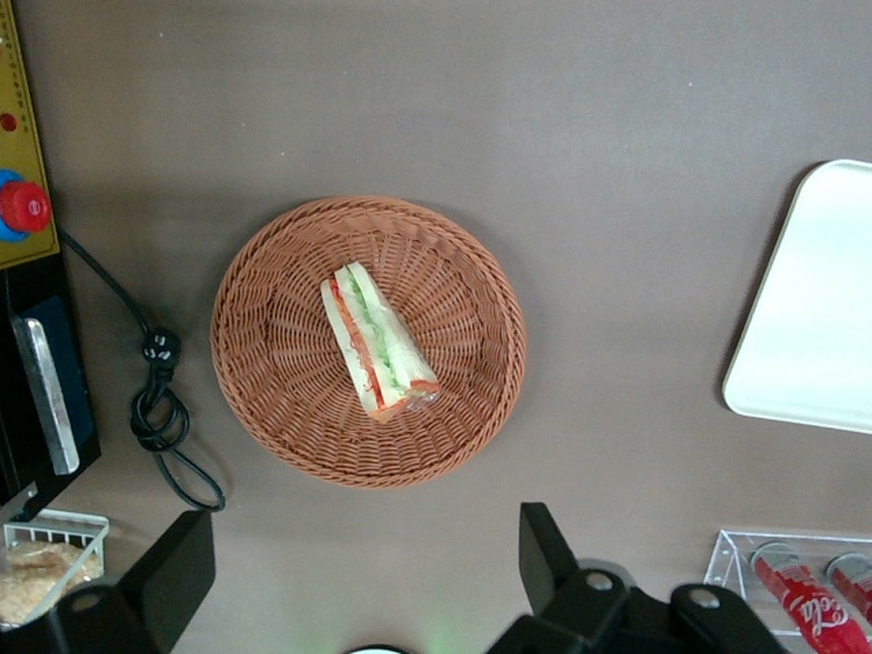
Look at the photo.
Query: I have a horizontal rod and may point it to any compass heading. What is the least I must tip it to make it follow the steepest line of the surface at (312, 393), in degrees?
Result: about 1°
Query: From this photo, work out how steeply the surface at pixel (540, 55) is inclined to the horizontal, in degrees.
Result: about 0°
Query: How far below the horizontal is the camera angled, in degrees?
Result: about 71°
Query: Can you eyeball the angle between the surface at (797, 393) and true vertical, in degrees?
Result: about 89°
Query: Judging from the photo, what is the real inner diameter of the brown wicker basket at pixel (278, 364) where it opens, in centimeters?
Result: about 27 centimetres
